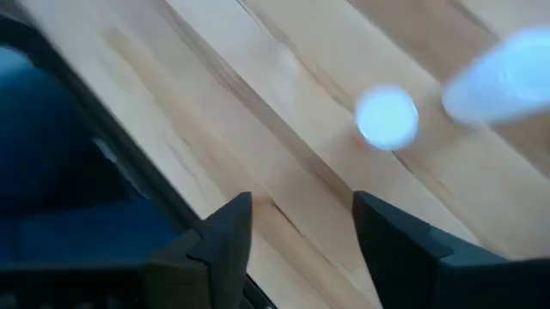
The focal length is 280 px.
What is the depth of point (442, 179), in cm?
17.9
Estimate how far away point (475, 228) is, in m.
0.17
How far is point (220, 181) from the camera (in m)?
0.21
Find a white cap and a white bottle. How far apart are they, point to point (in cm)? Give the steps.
White cap: pixel (387, 114), depth ≈ 12.7 cm
White bottle: pixel (497, 93), depth ≈ 12.3 cm
Offset across the image ≈ 4.9 cm
Depth offset = 12.7 - 12.3 = 0.4 cm
Straight-line distance = √(offset across the image² + depth offset²) = √(4.9² + 0.4²) = 4.9 cm
